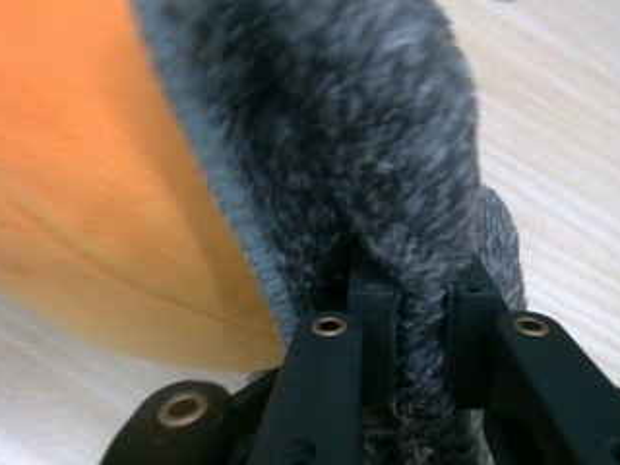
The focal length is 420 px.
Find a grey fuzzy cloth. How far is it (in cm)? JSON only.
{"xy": [320, 88], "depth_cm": 7.6}
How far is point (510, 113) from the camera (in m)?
0.239
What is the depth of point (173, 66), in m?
0.079
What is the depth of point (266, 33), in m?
0.076
